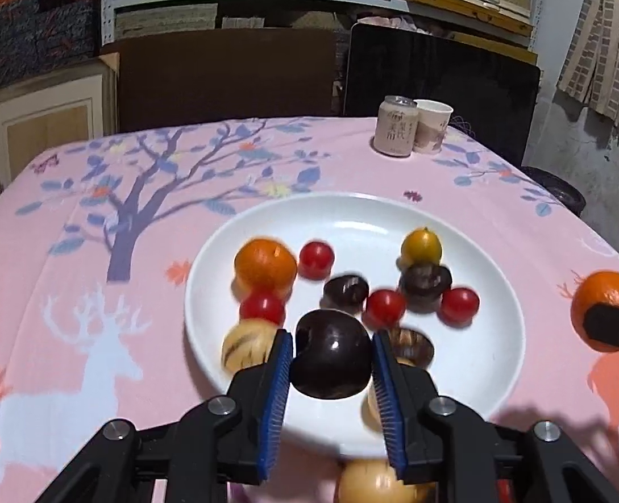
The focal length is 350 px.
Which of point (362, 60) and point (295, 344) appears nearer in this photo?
point (295, 344)

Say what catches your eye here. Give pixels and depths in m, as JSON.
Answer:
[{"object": "yellow fruit", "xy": [422, 246], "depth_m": 0.291}, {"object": "striped pale fruit", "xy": [248, 348], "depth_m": 0.194}, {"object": "paper cup", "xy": [433, 127], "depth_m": 0.532}, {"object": "dark plum", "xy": [333, 361], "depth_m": 0.106}, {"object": "pink deer cloth", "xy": [67, 335], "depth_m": 0.224}]

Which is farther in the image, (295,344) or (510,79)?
(510,79)

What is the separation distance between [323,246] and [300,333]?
6.90 inches

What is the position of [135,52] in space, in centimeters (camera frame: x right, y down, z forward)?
(-64.9, -72.8, 101.6)

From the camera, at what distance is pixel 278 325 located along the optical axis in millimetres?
227

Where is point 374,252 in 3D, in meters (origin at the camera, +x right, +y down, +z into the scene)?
(0.061, 0.001, 0.329)

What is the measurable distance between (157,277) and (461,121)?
147.8cm

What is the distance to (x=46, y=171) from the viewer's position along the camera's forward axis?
0.435 meters

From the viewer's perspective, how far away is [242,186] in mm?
428

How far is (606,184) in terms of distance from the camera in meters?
1.120

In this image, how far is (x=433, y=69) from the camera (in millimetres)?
1217

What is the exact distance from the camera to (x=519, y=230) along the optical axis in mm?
398

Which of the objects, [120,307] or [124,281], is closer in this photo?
[120,307]

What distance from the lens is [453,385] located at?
21.8 centimetres

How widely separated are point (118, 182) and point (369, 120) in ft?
1.572

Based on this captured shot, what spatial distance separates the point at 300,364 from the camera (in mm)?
108

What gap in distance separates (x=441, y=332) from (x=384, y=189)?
243mm
